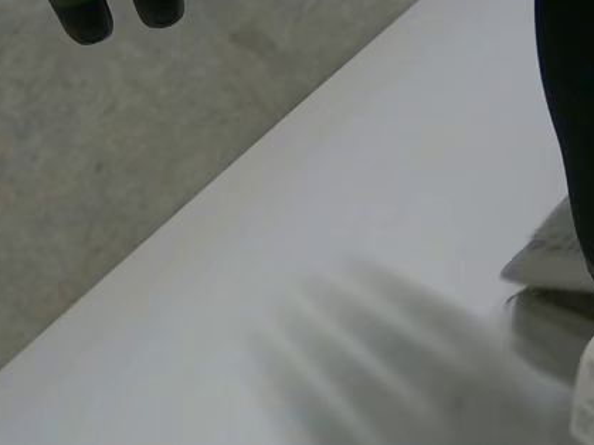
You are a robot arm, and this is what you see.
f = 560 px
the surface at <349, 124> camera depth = 53.8 cm
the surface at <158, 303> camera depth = 50.0 cm
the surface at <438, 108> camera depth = 43.4 cm
